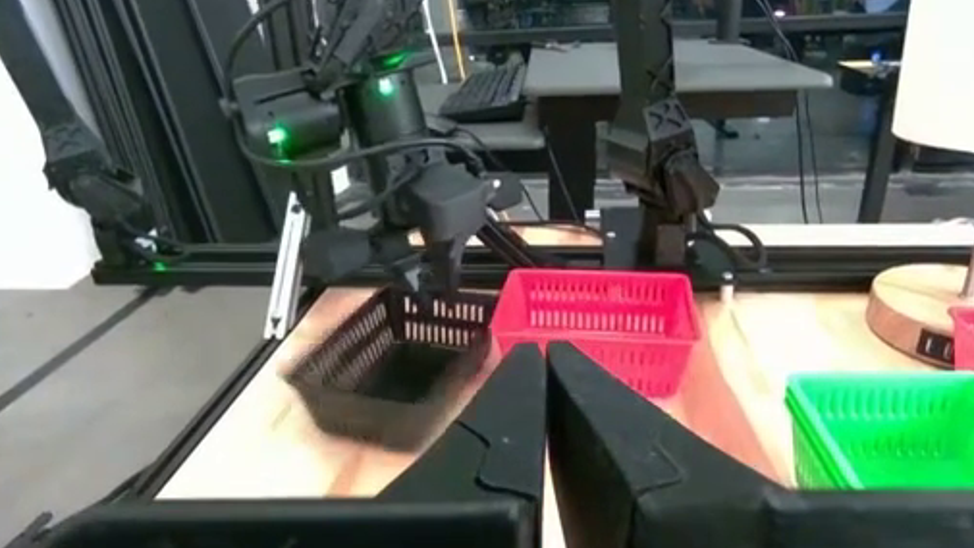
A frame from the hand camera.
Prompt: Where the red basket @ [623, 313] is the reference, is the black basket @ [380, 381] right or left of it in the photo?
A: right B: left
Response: B

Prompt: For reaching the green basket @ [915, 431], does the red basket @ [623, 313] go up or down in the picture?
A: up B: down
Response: B

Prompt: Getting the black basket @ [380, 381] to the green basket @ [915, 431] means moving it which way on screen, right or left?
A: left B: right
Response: B

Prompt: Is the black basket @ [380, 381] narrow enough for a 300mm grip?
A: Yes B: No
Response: A

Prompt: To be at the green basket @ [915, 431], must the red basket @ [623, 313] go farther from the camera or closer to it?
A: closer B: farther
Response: A

